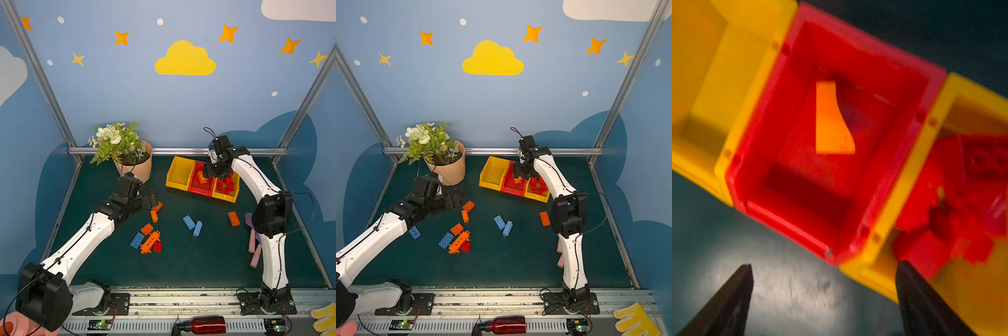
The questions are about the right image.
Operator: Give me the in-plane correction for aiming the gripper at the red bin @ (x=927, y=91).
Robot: Jog 8.0 centimeters to the right and 6.7 centimeters up.
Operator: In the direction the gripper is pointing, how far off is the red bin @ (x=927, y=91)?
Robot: 8.3 centimeters along the approach axis.
